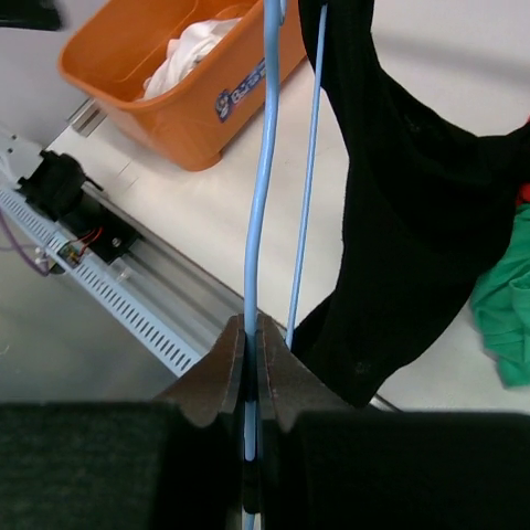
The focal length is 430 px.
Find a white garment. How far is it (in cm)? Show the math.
Position in the image: (201, 38)
Edge pixels: (144, 91), (215, 20)
Apparent size = √((215 − 144)² + (91 − 20)²) = 100 px
Actual size ≈ 16.0 cm
Distance = focal length × actual size / apparent size = 430 × 16.0 / 100 = 68.8 cm
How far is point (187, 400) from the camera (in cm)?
7.6
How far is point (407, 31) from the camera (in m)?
0.693
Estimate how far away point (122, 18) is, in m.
0.701
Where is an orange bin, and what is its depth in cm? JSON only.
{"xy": [189, 124], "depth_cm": 59.3}
